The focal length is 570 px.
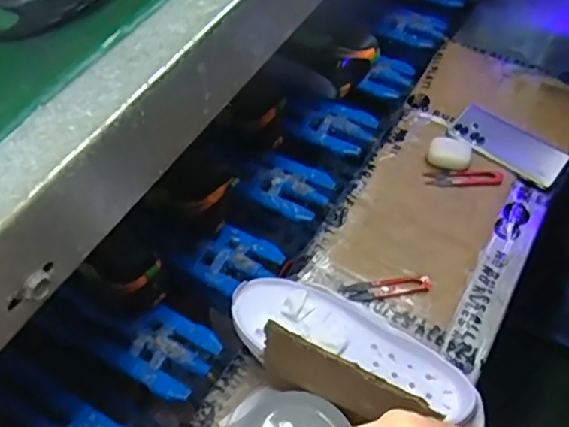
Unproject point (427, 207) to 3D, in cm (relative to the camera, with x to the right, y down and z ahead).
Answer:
(18.4, -0.7, 74.0)

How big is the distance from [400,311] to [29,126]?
467 mm

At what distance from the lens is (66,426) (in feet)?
2.024

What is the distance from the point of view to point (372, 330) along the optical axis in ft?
1.936

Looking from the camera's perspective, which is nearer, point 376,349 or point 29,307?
point 29,307

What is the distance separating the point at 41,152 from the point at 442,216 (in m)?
0.547

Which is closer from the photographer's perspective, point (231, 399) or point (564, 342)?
point (231, 399)

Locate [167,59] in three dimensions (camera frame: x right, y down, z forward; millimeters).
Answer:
(-70, -93, 345)

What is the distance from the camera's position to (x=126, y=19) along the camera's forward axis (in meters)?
0.364

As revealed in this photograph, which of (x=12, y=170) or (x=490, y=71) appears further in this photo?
(x=490, y=71)

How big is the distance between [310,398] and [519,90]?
59.8cm

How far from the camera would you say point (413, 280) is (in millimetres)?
674

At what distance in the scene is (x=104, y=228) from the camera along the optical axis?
0.356 meters

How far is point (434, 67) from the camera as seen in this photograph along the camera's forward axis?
908 millimetres

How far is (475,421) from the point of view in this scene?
1.772 ft

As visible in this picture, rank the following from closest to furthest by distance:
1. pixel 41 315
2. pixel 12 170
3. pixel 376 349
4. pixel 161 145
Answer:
1. pixel 12 170
2. pixel 161 145
3. pixel 376 349
4. pixel 41 315

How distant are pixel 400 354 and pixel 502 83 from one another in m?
0.511

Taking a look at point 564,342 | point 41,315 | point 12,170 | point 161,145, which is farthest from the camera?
point 564,342

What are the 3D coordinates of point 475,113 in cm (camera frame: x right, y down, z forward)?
(27.5, -14.4, 82.6)

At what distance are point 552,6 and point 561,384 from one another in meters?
0.857

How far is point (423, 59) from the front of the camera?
3.262ft

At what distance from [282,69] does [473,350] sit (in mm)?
469

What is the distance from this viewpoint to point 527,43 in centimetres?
124.8
